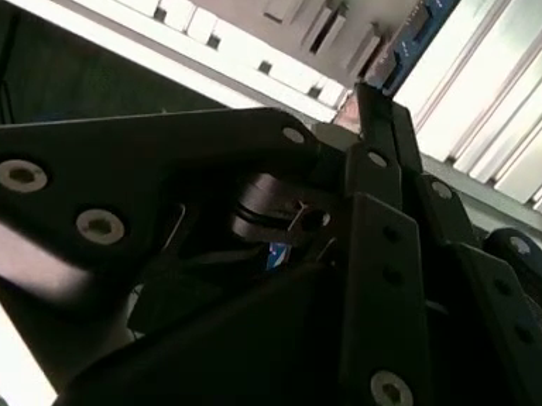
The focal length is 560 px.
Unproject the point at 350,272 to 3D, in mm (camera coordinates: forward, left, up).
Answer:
(84, -12, -10)

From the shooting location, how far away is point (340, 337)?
0.243 feet

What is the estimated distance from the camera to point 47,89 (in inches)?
53.10

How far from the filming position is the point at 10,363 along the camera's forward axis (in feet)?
0.25

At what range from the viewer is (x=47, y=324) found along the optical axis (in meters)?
0.07

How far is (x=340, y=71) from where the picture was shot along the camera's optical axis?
384mm

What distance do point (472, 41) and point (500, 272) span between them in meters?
0.31

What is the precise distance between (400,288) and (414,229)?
1.8 centimetres

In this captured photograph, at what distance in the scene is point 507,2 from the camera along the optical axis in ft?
1.13

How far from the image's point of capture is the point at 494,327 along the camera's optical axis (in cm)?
8.4

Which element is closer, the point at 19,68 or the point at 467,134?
the point at 467,134

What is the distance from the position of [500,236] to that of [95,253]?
0.293ft

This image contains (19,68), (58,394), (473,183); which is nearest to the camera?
(58,394)

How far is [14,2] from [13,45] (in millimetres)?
1007

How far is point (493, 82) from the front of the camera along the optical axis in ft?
1.24

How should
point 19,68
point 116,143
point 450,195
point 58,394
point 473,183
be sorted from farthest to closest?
point 19,68
point 473,183
point 450,195
point 116,143
point 58,394

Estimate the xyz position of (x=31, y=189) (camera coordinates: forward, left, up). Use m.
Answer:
(0.078, 0.031, 0.002)

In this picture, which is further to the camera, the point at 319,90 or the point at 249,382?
the point at 319,90

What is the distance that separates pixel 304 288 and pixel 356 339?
15mm

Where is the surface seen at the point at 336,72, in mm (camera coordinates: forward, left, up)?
(386, -46, 92)

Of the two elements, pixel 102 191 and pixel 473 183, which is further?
pixel 473 183

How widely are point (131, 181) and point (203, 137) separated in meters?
0.02

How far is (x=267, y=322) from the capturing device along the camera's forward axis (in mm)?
78
